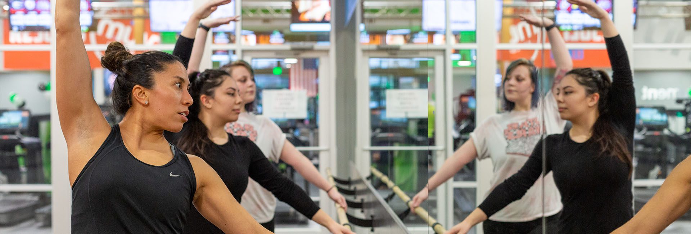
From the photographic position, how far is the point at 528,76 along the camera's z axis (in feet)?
6.68

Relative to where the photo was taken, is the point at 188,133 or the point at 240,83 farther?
the point at 240,83

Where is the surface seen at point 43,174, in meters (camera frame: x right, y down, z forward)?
(-3.07, 0.59, 5.35)

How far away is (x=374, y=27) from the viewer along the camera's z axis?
13.5 ft

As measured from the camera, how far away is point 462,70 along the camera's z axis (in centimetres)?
226

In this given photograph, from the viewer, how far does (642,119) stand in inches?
106

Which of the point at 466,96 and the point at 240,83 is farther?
the point at 240,83

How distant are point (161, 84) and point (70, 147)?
264 mm

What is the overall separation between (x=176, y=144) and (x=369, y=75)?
7.95 ft

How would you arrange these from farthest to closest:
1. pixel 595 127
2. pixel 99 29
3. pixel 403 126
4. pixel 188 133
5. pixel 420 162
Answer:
pixel 99 29 > pixel 403 126 > pixel 420 162 > pixel 188 133 > pixel 595 127

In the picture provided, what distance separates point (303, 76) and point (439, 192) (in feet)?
10.7

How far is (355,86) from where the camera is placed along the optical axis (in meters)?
4.96

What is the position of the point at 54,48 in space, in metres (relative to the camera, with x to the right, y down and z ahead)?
(-2.42, -0.57, 4.39)

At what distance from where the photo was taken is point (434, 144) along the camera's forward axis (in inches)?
92.7

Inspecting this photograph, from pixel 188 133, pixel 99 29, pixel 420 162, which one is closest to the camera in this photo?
pixel 188 133

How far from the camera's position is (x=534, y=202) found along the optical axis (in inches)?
80.4

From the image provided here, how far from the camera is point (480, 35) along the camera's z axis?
2158mm

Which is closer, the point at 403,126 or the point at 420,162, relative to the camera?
the point at 420,162

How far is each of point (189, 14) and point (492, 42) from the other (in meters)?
3.28

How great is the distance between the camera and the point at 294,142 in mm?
5645

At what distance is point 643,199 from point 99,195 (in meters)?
1.81

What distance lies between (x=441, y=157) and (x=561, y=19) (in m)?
0.80

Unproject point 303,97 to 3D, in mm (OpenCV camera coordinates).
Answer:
(-457, -212, 5684)
